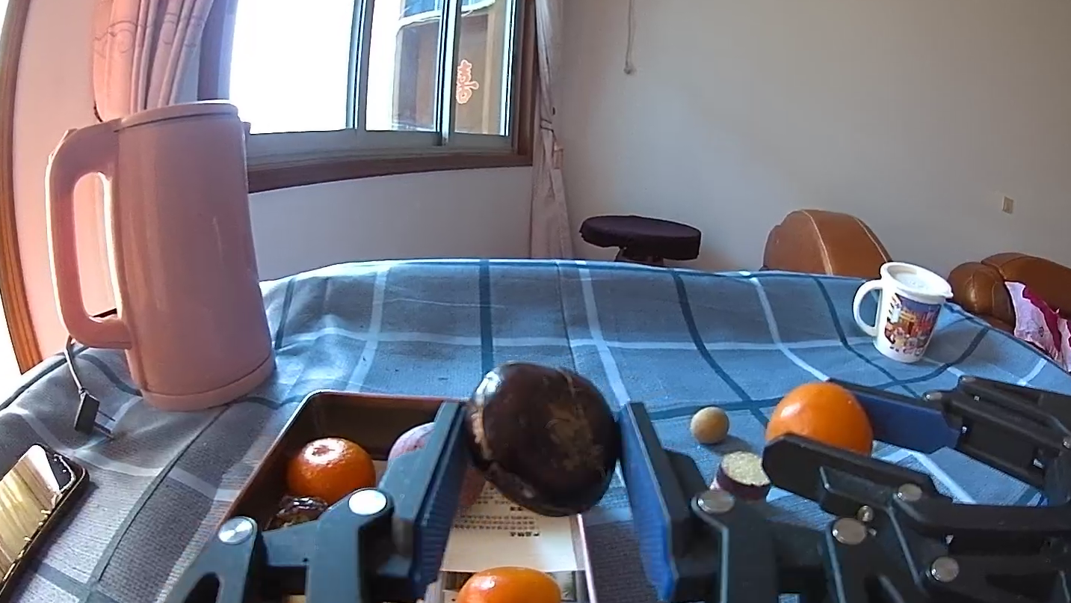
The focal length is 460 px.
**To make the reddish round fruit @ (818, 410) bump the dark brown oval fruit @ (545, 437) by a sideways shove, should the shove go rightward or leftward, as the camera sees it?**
leftward

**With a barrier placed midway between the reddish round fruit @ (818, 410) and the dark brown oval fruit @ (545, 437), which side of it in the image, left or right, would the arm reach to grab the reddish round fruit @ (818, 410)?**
right

